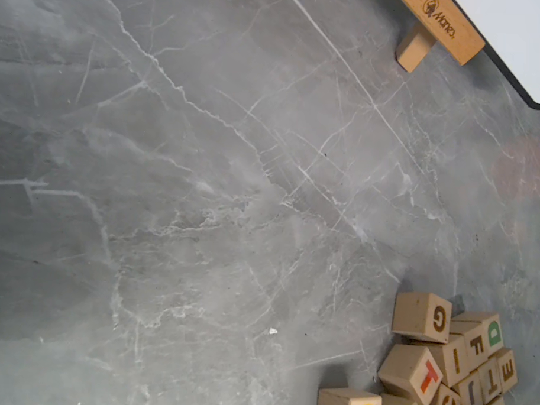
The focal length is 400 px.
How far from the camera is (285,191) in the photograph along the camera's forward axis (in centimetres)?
26.1

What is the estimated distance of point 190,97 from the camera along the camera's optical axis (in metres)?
0.232

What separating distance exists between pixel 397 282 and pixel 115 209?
21.9 cm

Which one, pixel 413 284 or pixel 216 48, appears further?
pixel 413 284

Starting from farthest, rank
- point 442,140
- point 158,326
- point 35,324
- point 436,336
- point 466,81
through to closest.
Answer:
point 466,81 > point 442,140 > point 436,336 > point 158,326 > point 35,324

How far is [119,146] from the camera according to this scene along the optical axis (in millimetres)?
203

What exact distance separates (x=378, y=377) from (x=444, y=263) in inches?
4.95

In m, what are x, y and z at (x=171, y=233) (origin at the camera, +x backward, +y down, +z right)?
(-0.211, 0.017, -0.053)

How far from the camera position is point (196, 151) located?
0.228 m

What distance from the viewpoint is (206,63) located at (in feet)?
0.797

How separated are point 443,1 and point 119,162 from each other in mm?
247

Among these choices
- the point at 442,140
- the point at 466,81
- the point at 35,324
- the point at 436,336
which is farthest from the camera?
the point at 466,81

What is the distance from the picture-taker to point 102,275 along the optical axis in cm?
18.6

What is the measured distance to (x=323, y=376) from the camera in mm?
253

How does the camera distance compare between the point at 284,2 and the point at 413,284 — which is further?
the point at 413,284

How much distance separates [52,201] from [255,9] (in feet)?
0.564

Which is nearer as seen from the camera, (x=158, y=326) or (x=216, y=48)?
(x=158, y=326)

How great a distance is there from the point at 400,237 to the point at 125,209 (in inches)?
8.58

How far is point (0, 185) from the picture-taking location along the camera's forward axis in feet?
0.557

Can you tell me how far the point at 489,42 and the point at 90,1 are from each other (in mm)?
296

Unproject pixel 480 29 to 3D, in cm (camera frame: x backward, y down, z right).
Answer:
(-33.3, -12.3, 16.3)

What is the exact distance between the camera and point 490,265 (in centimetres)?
40.2

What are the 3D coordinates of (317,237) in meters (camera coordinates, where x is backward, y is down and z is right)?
(-0.271, 0.024, 0.032)
